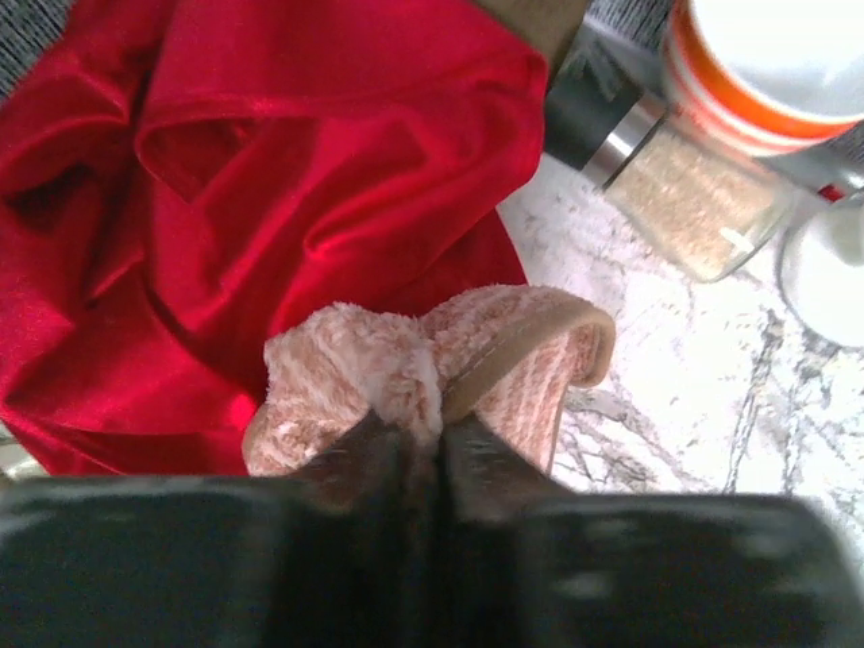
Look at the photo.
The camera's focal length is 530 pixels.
How far forward, along the gripper's axis, is the red cloth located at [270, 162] from the tips of the jaws? Reply in plain English. -> Around 10.8 cm to go.
To get my fingers lined up with the spice jar, which way and how far do I move sideways? Reply in plain English. -> 13.8 cm to the right, approximately.
Am I to the right of the red cloth, meaning I should slide left? Return a boolean. -> True
Do I correct left or right to get aligned with the bowl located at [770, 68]? Reply in plain English. -> Right.
Along the line the hand is pointing, how far ahead of the fingertips does the bowl lie? Reply in plain English. -> 18.4 cm in the pointing direction.
